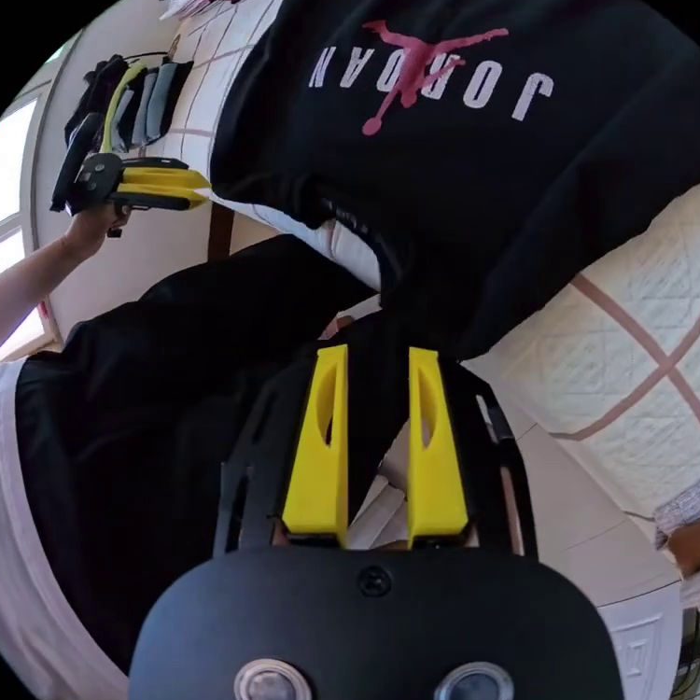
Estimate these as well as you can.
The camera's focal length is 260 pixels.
**Question:** Estimate how far from the lens the spot at pixel (477, 235) is.
**Answer:** 144 mm

**Question:** The spot at pixel (511, 198) is how far from the camera?
**Answer:** 124 mm

**Question:** Report the depth value at the spot at pixel (562, 351).
**Answer:** 124 mm

**Question:** What depth does the camera see the spot at pixel (567, 291) at?
**Answer:** 114 mm

**Question:** Is the spot at pixel (497, 172) nearer to the camera than the spot at pixel (247, 563), or the other way round?
**Answer:** the spot at pixel (247, 563)

**Question:** Report the depth value at the spot at pixel (333, 176).
**Answer:** 191 mm

**Question:** How far off is the spot at pixel (247, 563) from the spot at pixel (511, 198)?
**Answer:** 197 mm

